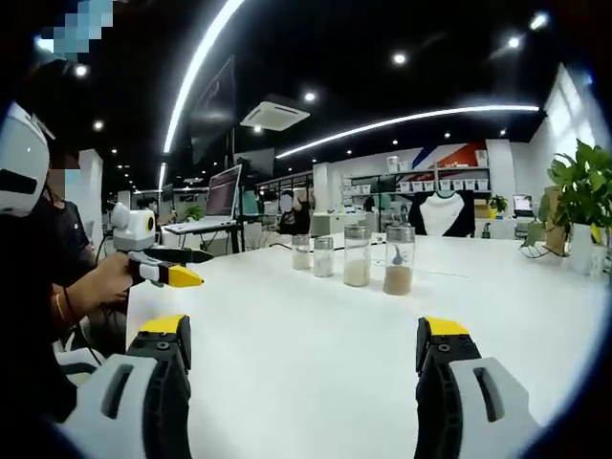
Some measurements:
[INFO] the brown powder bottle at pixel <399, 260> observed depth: 12.6 in
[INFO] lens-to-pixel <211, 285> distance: 16.5 in
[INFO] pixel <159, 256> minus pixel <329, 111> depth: -122.9 in
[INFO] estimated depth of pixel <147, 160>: 165.0 in
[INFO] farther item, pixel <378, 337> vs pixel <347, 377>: pixel <378, 337>
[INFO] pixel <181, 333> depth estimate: 3.3 in
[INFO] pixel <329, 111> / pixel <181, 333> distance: 161.3 in
